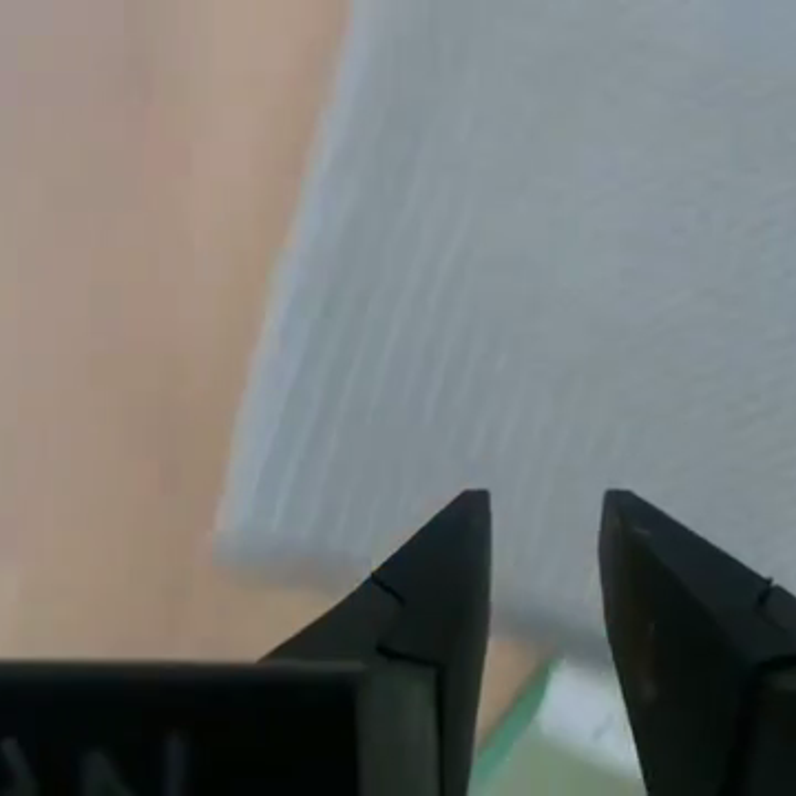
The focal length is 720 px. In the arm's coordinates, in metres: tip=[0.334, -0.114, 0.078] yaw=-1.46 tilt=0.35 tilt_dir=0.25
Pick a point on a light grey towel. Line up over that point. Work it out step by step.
Light grey towel: pixel (651, 231)
Where the gripper would land: (539, 473)
Offset right in the picture ≈ 0.029 m
Offset up in the picture ≈ 0.065 m
Picture right, in the arm's axes = (cos(yaw), sin(yaw)) = (cos(-1.46), sin(-1.46)) = (0.111, -0.994)
Picture up, in the arm's axes = (-sin(yaw), cos(yaw)) = (0.994, 0.111)
Move = offset right × picture right + offset up × picture up = 0.029 × (0.111, -0.994) + 0.065 × (0.994, 0.111) = (0.068, -0.022) m
Target = tip + move = (0.334, -0.114) + (0.068, -0.022) = (0.402, -0.136) m
Distance to move = √(0.068² + (-0.022)²) = 0.071 m
Lined up before the move (within 0.02 m)? 0.071 ≥ 0.02, so no
